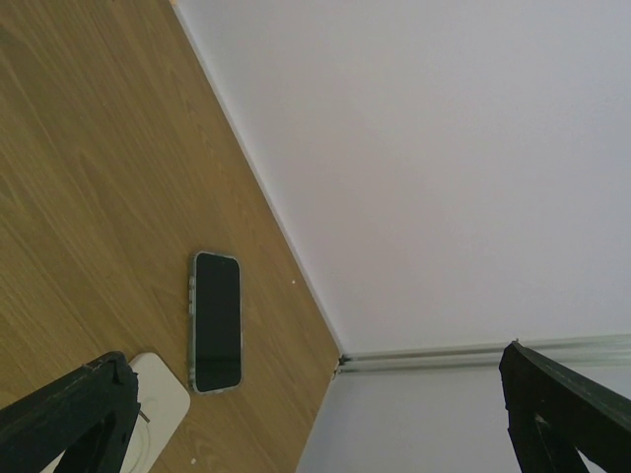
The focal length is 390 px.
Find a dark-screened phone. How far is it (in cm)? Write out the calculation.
Pixel: (216, 319)
Edges: (215, 253), (215, 391)
Span in the image = 391 - 253 = 138 px
Actual span ~ 14.9 cm
Depth = focal length * actual span / span in the image = 390 * 14.9 / 138 = 42.1 cm
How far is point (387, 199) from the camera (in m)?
0.543
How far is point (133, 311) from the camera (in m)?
0.350
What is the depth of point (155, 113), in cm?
41.9
